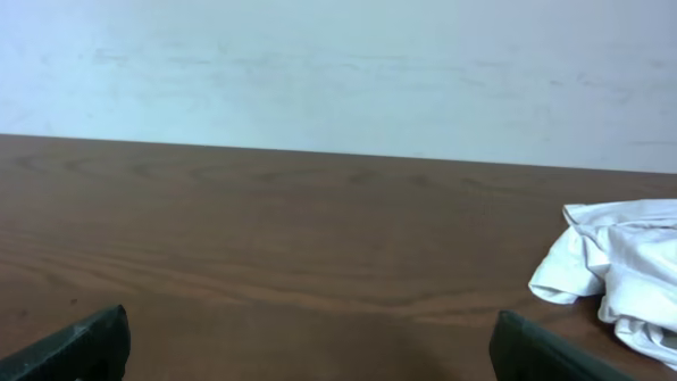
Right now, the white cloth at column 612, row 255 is 351 mm from the gripper tips.
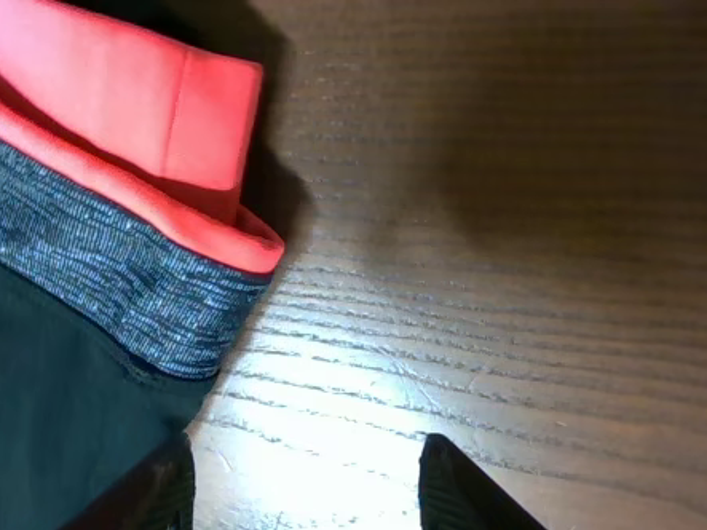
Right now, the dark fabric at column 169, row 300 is 57 mm from the gripper tips.
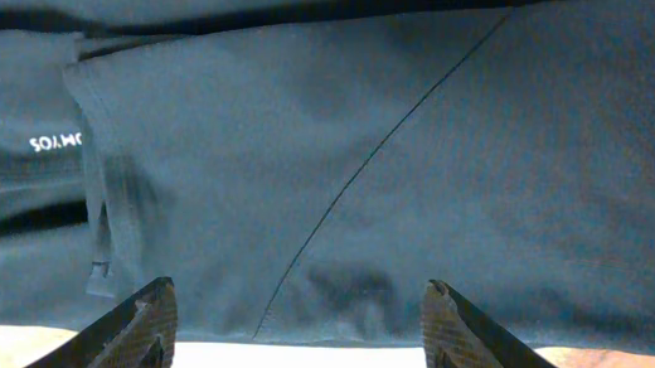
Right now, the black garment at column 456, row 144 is 118 mm from the gripper tips.
